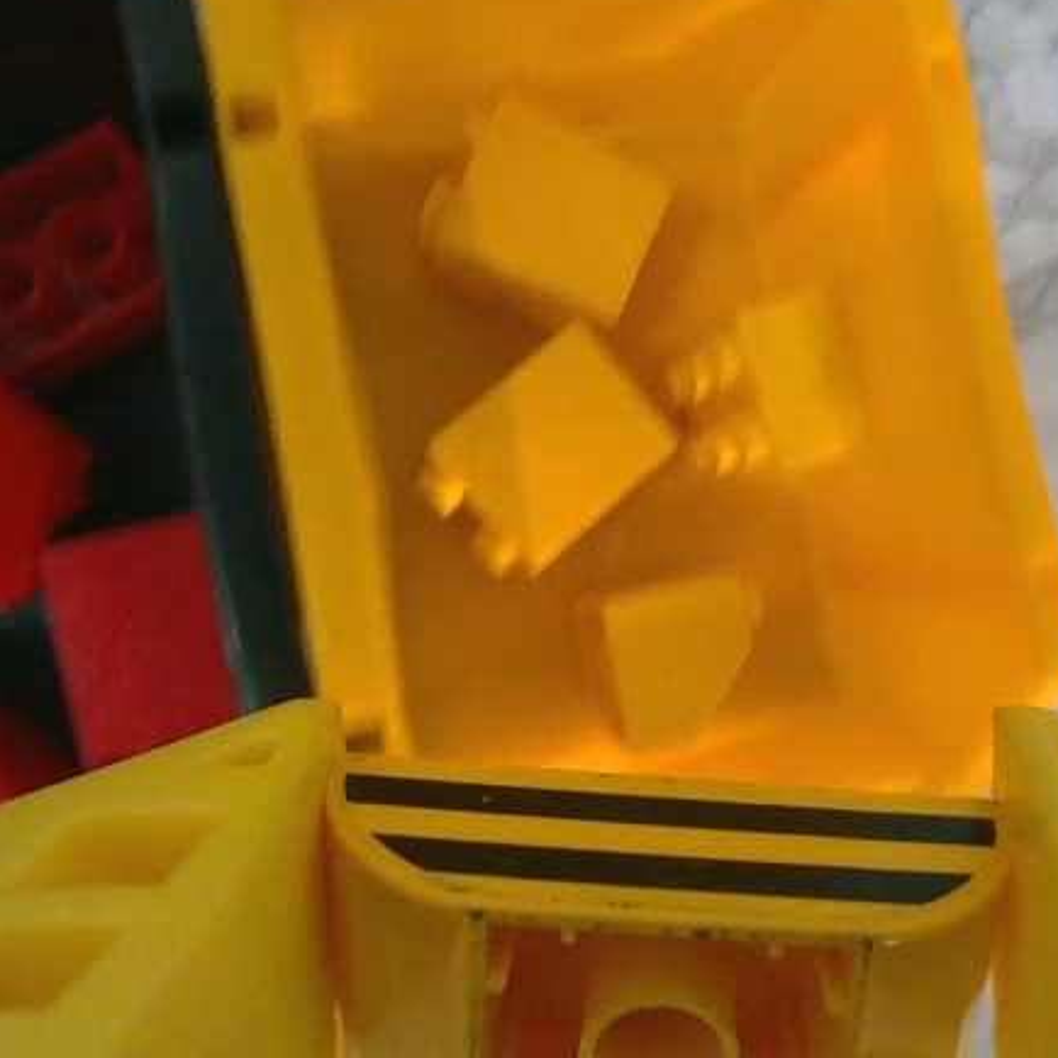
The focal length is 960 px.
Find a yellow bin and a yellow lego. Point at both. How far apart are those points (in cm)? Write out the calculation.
Yellow bin: pixel (578, 571), depth: about 21.5 cm
Yellow lego: pixel (564, 437), depth: about 18.4 cm
Difference in the image plane: about 2.9 cm
Depth difference = 21.5 - 18.4 = 3.1 cm
Straight-line distance = sqrt(difference in the image plane^2 + depth difference^2) = sqrt(2.9^2 + 3.1^2) = 4.2 cm
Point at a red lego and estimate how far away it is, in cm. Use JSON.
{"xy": [32, 271], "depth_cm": 17.1}
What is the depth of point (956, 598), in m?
0.180
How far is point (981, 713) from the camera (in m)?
0.181
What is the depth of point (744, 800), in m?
0.082
